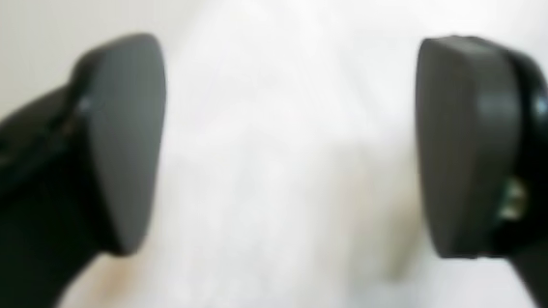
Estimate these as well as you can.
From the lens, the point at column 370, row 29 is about 0.171 meters away.
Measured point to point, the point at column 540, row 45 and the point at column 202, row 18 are 0.117 meters apart.
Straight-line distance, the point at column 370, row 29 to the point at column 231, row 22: 0.052 meters.
